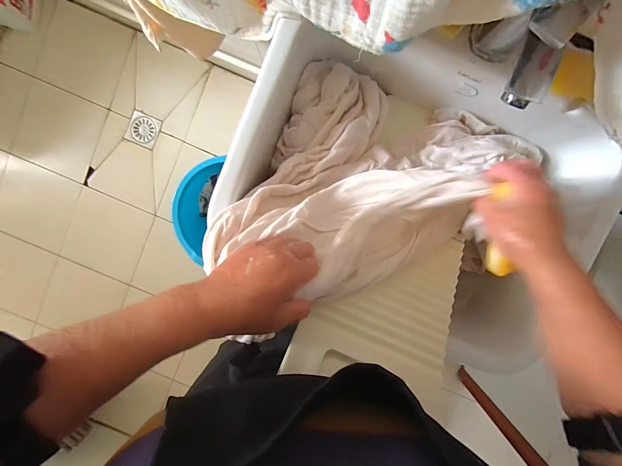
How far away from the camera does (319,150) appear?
46.6 centimetres

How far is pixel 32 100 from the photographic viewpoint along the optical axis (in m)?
1.181

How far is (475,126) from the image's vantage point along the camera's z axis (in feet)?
1.677

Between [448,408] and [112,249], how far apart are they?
1.527 meters

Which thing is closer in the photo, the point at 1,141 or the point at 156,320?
the point at 156,320

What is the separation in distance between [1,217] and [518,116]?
1753 mm

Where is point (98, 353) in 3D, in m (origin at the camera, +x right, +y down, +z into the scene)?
(-0.159, 0.090, 0.237)

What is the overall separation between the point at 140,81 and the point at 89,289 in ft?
2.918

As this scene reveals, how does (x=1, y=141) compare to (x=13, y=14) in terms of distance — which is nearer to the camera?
(x=13, y=14)

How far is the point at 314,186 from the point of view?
465 millimetres

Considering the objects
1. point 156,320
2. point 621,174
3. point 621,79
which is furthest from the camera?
point 621,174

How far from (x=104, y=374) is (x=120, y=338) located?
27 millimetres

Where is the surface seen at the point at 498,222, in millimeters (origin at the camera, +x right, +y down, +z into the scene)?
(200, -11, 339)

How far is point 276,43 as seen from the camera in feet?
1.342

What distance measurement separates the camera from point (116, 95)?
3.845ft

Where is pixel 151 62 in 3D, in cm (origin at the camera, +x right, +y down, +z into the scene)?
(-57.4, -61.5, 114.4)

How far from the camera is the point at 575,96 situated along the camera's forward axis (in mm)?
405

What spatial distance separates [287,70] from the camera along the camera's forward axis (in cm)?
42.9

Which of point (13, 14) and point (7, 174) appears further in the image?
point (7, 174)

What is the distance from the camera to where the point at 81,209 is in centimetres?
123.3

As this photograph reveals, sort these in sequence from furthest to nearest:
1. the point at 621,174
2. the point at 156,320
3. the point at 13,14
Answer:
the point at 13,14 → the point at 621,174 → the point at 156,320

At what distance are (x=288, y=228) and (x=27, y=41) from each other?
1431 millimetres

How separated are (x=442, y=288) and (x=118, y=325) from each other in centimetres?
38.9
